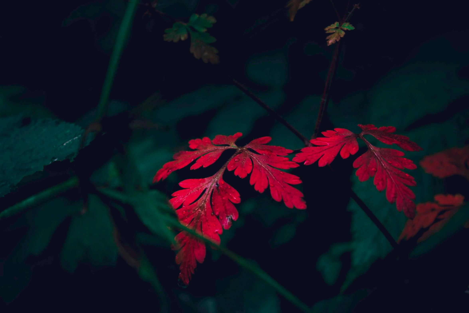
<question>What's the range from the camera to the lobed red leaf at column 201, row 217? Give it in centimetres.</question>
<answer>8.5 centimetres</answer>
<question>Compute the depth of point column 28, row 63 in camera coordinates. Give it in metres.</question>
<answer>0.140 metres</answer>
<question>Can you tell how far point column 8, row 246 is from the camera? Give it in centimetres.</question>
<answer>7.8 centimetres</answer>
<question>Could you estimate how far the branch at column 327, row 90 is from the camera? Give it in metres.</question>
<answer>0.109 metres</answer>
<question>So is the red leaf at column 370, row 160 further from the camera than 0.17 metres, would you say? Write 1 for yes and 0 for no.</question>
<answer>0</answer>
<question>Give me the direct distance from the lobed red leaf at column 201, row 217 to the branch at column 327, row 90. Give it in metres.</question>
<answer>0.073 metres</answer>
